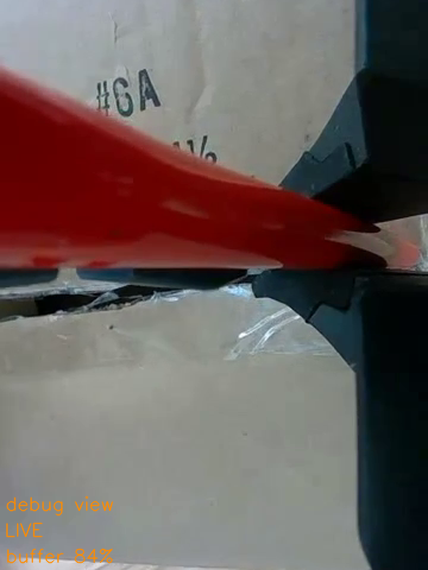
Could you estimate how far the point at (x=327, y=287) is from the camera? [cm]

~6.6 centimeters

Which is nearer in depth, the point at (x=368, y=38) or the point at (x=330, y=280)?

the point at (x=368, y=38)

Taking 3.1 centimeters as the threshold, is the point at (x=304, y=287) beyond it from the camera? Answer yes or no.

yes

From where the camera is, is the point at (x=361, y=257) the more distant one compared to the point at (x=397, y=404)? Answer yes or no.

yes

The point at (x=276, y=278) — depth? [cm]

~9.0 centimeters

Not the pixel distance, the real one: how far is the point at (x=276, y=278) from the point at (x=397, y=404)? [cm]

~5.5 centimeters

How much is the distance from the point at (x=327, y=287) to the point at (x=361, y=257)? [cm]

~1.9 centimeters

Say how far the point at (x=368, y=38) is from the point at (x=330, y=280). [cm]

~3.9 centimeters

